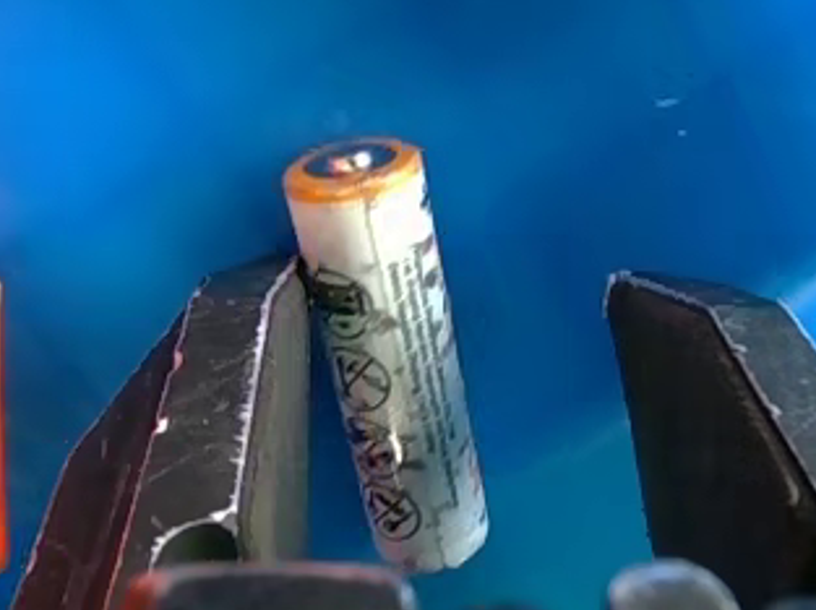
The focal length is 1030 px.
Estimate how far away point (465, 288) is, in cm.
12.2
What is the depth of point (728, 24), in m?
0.117
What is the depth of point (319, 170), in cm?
10.4
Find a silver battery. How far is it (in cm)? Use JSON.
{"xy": [358, 199], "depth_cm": 10.1}
